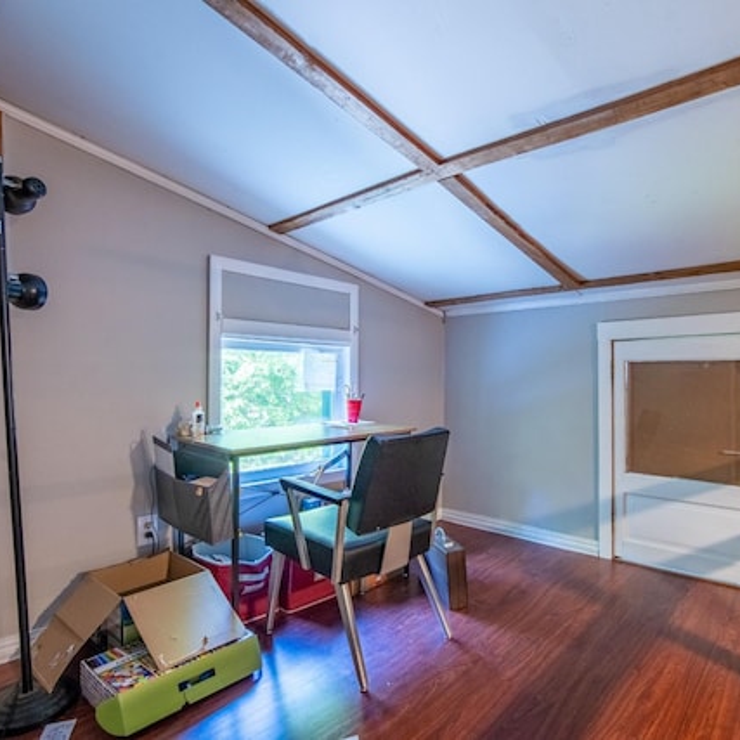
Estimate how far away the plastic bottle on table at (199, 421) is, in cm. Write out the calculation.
Endpoints: (196, 401), (199, 438)
Actual size ≈ 18.0 cm
Apparent size = √((199 - 196)² + (438 - 401)²) = 37 px
Focal length ≈ 510 px
Depth = focal length · actual size / apparent size = 510 · 18.0 / 37 = 248.1 cm
